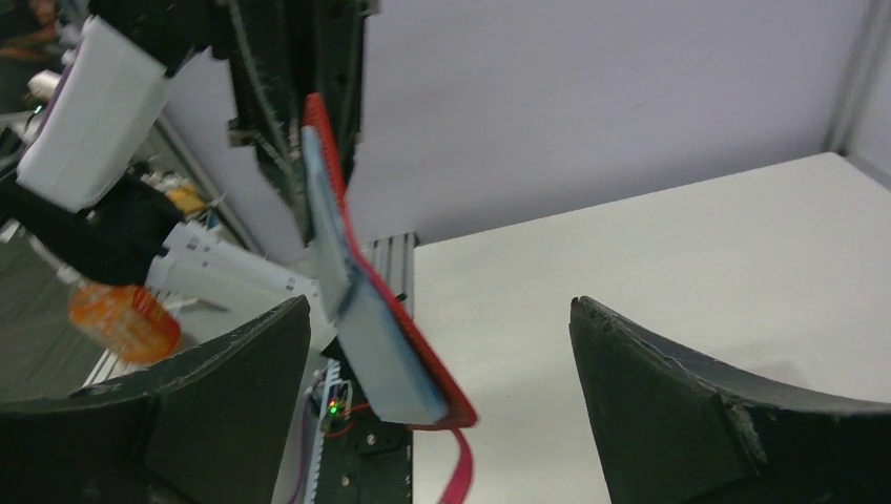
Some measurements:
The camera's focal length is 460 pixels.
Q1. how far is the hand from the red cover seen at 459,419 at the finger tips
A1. 0.054 m, roughly.

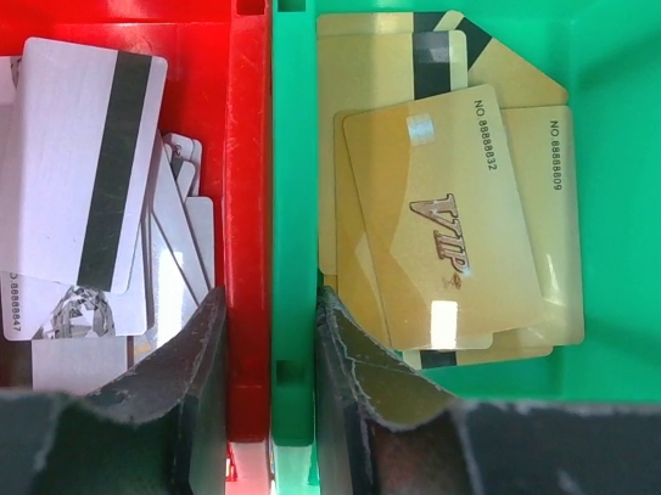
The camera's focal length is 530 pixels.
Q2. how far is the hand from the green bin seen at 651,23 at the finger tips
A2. 0.138 m, roughly.

